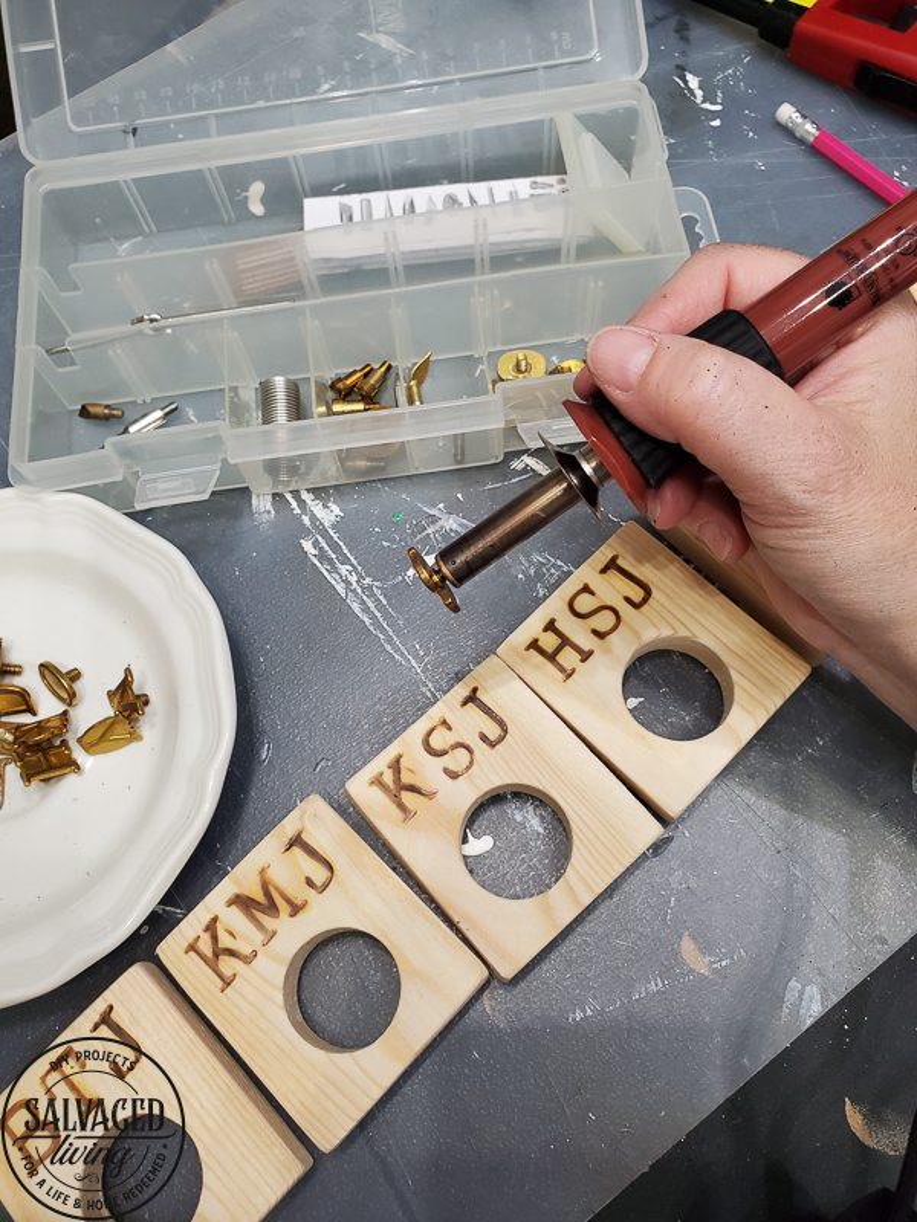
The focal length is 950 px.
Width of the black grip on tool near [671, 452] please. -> approximately 0.031 m
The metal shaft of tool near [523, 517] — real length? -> approximately 0.057 m
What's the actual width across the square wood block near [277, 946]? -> approximately 0.075 m
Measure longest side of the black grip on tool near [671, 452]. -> approximately 0.051 m
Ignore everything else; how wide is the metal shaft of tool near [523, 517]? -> approximately 0.012 m
